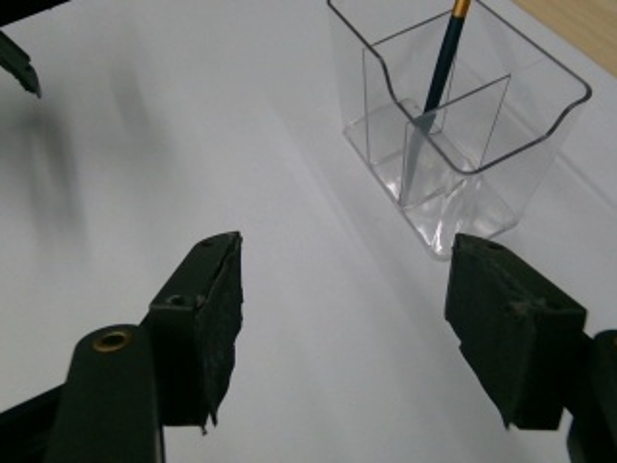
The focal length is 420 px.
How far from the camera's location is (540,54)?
186 millimetres

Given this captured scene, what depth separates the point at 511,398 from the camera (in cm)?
7.2

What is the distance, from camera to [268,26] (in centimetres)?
39.5

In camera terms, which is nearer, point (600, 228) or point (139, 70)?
point (600, 228)

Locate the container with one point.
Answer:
(513, 145)

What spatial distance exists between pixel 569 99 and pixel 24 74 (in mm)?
305

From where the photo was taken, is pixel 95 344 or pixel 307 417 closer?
pixel 95 344

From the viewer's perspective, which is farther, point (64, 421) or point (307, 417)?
point (307, 417)

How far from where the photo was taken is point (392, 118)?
216 millimetres

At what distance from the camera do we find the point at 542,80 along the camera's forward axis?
0.628ft

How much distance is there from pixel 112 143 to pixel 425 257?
27.2 centimetres

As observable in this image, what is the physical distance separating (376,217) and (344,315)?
0.070 m

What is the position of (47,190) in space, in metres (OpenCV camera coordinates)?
(-0.214, -0.034, 0.339)

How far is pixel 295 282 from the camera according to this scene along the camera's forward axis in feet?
0.859

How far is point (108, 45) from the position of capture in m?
0.420

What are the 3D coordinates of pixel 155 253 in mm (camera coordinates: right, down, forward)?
(-107, 15, 291)

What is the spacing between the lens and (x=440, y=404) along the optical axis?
215 mm

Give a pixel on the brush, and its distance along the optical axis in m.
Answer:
(444, 62), 0.222 m

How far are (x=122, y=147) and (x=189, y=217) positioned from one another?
0.103 meters
